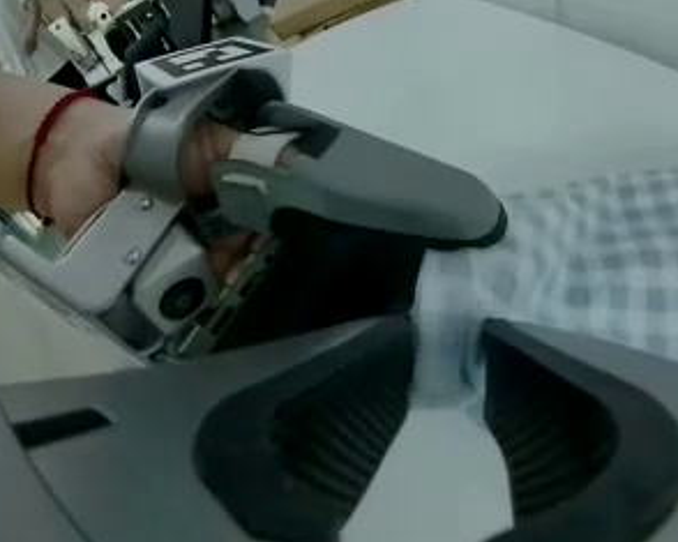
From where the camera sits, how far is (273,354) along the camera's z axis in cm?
9.9

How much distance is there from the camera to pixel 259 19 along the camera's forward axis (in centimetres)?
313.6

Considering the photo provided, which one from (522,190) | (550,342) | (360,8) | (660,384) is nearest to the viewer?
(660,384)

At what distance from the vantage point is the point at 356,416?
0.340 ft

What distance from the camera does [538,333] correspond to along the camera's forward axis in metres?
0.094

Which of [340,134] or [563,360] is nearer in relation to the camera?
[563,360]

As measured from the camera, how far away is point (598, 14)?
0.963 ft

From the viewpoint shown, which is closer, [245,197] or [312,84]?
[245,197]

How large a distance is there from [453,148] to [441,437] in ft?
0.792

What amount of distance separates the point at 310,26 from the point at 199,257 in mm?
697

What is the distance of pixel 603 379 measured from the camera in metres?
0.067

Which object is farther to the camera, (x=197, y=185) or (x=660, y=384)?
(x=197, y=185)

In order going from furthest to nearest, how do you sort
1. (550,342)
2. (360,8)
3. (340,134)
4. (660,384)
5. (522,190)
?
1. (360,8)
2. (522,190)
3. (340,134)
4. (550,342)
5. (660,384)

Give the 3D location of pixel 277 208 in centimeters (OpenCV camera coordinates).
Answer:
(-2.3, -2.2, 13.2)

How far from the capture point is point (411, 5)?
0.520 metres

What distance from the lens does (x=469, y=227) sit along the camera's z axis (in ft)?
0.371

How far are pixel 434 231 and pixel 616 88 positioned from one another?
0.327 meters

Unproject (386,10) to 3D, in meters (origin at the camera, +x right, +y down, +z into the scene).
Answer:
(0.064, -0.491, 0.546)

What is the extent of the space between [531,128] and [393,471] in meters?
0.300

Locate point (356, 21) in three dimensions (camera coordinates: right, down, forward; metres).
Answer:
(0.007, -0.463, 0.559)

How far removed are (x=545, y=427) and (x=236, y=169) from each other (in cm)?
12.8

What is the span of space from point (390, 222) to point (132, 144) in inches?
4.04

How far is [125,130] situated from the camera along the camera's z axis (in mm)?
129
